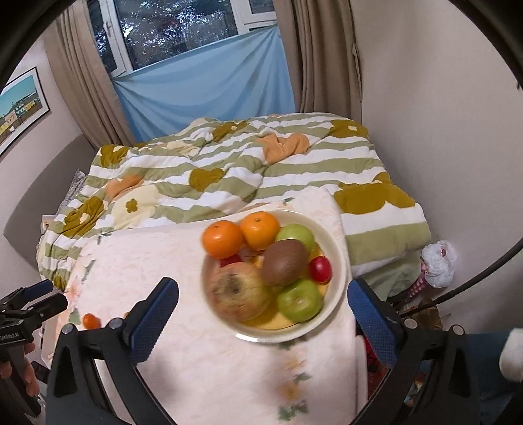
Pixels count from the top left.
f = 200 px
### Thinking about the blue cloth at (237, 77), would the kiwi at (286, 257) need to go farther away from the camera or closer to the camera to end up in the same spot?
farther

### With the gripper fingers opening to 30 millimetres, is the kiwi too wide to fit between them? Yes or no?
yes

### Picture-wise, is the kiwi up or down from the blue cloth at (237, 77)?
down

